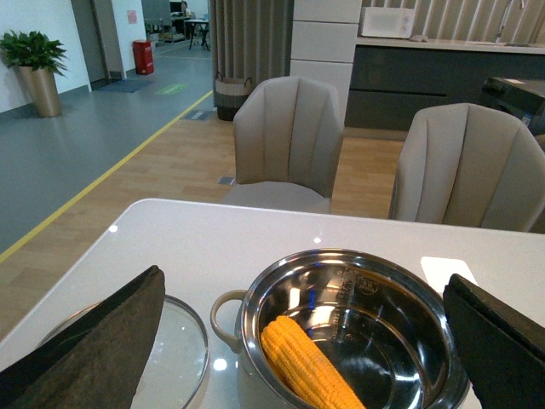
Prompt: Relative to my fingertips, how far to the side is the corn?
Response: 2.8 centimetres to the right

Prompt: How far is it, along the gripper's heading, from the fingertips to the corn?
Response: 14.3 centimetres

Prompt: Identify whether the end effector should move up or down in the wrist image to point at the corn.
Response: Down

